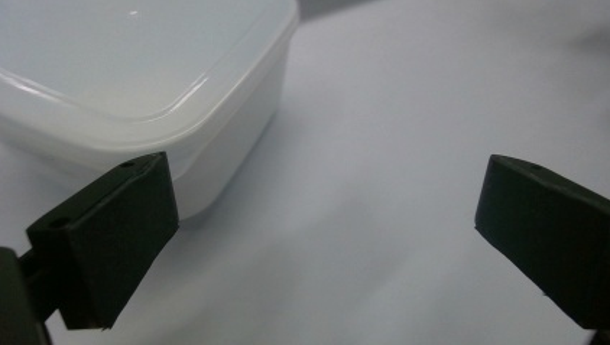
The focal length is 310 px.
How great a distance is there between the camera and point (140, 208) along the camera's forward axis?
2.86 inches

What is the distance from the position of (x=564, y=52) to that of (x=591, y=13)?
97mm

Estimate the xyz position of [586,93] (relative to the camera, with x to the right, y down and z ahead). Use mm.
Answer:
(221, -63, 245)

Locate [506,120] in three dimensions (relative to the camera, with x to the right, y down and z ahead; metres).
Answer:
(0.139, -0.036, 0.215)

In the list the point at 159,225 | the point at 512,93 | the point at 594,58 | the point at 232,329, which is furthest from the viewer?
the point at 594,58

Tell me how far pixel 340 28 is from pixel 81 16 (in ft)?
0.589

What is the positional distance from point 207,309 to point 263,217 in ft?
0.154

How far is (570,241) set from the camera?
65 millimetres

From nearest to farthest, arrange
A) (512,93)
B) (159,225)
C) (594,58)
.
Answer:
(159,225)
(512,93)
(594,58)

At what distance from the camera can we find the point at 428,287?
0.472 ft

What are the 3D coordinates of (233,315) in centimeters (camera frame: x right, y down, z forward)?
(-2.9, 5.9, 12.8)

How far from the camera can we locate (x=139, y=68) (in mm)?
194

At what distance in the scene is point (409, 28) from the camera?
0.263 metres

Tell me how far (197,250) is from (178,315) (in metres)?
0.027

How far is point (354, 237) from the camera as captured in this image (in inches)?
6.04

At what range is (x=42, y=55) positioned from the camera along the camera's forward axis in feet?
0.600

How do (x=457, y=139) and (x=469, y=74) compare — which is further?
(x=469, y=74)

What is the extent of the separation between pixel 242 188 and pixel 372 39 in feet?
0.543

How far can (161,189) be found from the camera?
0.081m

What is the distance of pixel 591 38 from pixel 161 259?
40.1cm

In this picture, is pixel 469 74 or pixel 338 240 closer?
pixel 338 240

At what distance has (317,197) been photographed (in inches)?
6.43

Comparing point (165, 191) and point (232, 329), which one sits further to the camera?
point (232, 329)
